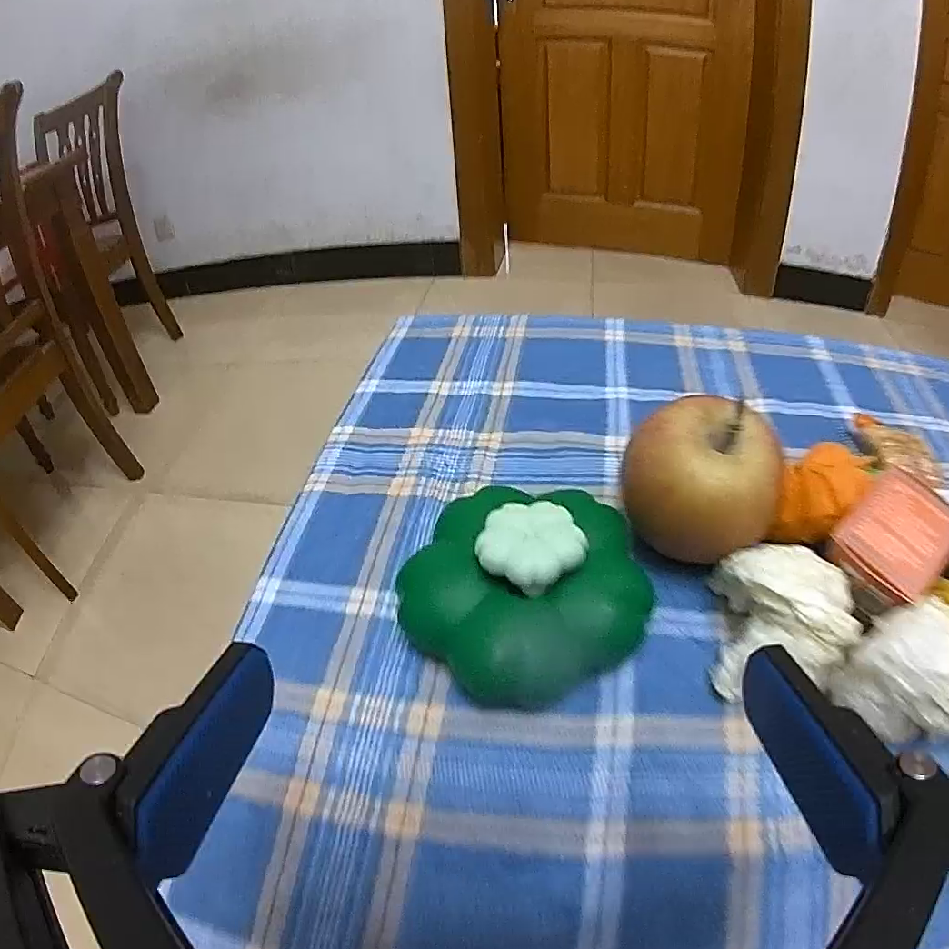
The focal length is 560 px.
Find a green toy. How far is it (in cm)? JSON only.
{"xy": [510, 647], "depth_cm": 18.0}
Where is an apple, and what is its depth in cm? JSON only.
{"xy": [707, 463], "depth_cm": 19.7}
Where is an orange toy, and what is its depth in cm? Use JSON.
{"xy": [828, 479], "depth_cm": 21.6}
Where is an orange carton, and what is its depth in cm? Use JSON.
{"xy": [899, 536], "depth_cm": 17.5}
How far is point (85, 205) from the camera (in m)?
1.173
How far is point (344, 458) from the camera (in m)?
0.288
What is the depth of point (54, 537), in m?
0.991
